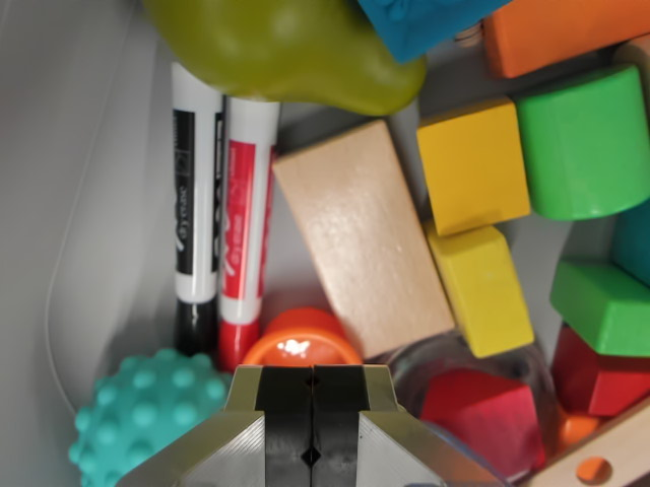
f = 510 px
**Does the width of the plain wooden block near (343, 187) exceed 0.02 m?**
yep

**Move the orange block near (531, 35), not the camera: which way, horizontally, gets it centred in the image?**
left

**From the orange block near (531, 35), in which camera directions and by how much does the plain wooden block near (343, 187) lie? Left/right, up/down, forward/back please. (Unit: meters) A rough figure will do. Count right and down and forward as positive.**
-0.06, 0.05, 0.02

